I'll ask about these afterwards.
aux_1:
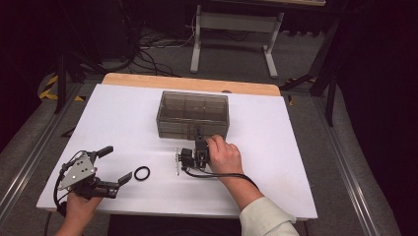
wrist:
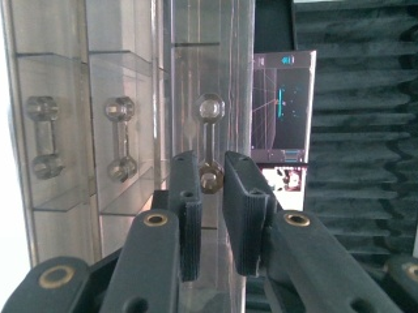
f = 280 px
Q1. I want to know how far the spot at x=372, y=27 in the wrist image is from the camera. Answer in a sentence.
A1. As far as I can tell, the spot at x=372, y=27 in the wrist image is 1.83 meters from the camera.

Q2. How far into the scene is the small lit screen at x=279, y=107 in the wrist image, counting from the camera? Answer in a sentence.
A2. As far as I can tell, the small lit screen at x=279, y=107 in the wrist image is 1.60 meters from the camera.

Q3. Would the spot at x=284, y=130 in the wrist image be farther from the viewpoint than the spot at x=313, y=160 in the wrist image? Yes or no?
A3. no

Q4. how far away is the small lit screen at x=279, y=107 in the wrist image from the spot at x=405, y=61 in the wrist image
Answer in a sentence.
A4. Going straight from the spot at x=405, y=61 in the wrist image to the small lit screen at x=279, y=107 in the wrist image covers 0.94 meters.

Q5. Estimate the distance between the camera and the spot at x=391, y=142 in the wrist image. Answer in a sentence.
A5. The spot at x=391, y=142 in the wrist image is at a depth of 1.98 meters.

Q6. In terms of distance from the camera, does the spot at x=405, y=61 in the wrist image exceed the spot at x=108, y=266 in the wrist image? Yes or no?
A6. yes

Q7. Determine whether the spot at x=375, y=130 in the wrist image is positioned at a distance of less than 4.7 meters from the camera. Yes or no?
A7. yes

